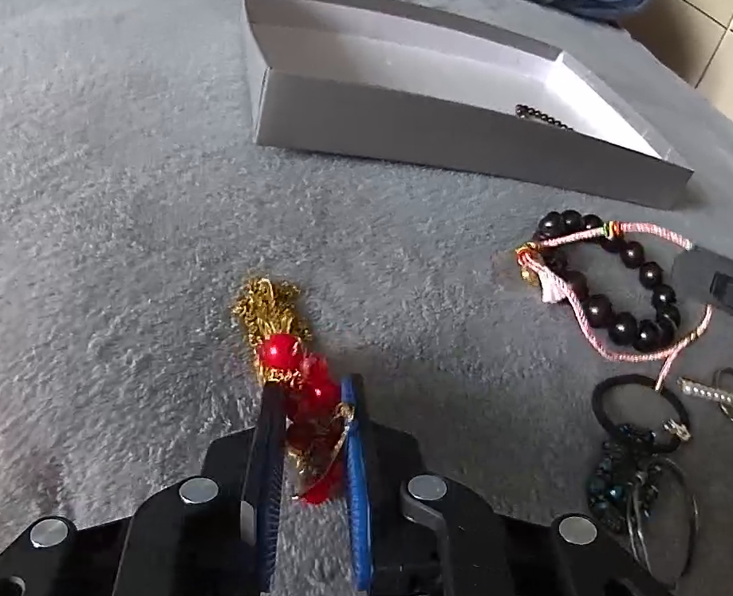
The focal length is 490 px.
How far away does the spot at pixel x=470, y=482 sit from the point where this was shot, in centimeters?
13.4 cm

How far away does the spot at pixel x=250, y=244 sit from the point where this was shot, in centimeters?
16.8 cm

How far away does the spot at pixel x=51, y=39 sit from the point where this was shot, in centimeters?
23.4 cm

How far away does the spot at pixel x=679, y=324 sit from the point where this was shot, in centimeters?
20.7 cm

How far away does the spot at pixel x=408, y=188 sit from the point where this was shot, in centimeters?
21.7 cm

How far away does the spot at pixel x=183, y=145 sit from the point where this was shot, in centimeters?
19.5 cm

